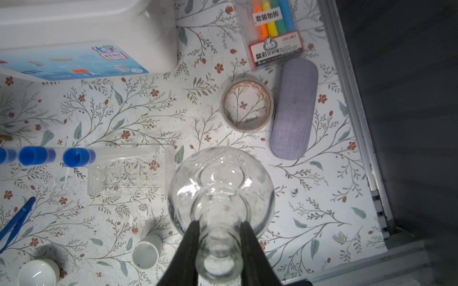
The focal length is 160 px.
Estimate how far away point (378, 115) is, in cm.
31.4
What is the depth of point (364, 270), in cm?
29.3
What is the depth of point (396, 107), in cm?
28.2
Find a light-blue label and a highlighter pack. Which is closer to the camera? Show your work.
Light-blue label: at (88, 60), depth ≈ 22.0 cm
Highlighter pack: at (271, 36), depth ≈ 28.1 cm
Comparison: 22.0 < 28.1
Answer: light-blue label
